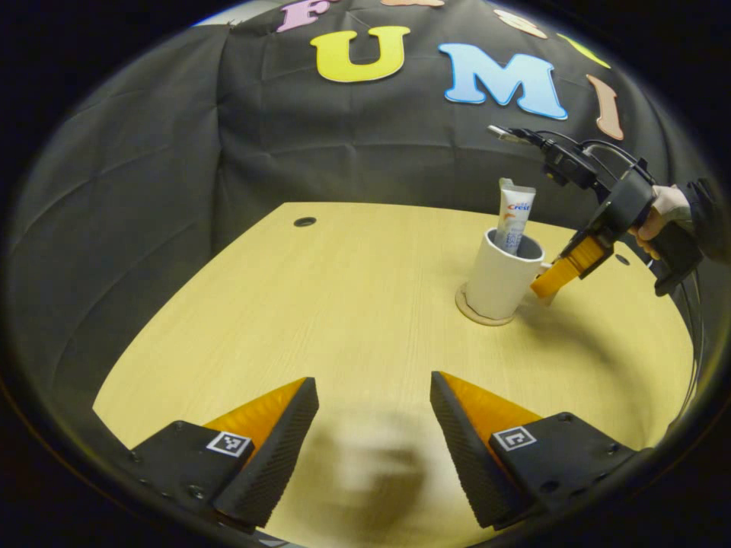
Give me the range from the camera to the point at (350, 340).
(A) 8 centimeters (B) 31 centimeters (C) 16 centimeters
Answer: B
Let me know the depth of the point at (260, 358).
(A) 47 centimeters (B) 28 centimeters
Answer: B
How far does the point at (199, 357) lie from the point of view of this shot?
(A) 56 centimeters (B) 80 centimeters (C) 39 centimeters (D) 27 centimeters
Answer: D
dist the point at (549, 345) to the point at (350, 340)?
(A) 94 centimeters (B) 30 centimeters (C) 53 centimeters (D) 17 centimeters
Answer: B
